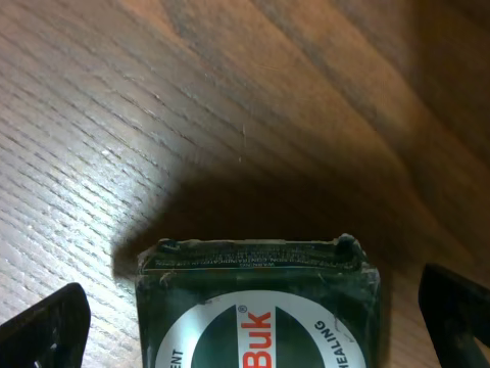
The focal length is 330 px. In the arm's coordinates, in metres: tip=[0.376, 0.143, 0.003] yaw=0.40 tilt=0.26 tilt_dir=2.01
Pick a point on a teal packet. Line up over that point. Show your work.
Teal packet: at (251, 303)
Going straight down, the gripper lands at: (242, 304)
Error right in the picture ≈ 0.002 m
Error up in the picture ≈ 0.008 m
Picture right, in the arm's axes = (cos(yaw), sin(yaw)) = (cos(0.40), sin(0.40)) = (0.921, 0.389)
Picture up, in the arm's axes = (-sin(yaw), cos(yaw)) = (-0.389, 0.921)
Move = error right × picture right + error up × picture up = 0.002 × (0.921, 0.389) + 0.008 × (-0.389, 0.921) = (-0.001, 0.008) m
New position = tip + move = (0.376, 0.143) + (-0.001, 0.008) = (0.375, 0.151) m
Length of the move = √((-0.001)² + 0.008²) = 0.008 m
Lined up before the move (within 0.02 m)? 0.008 < 0.02, so yes
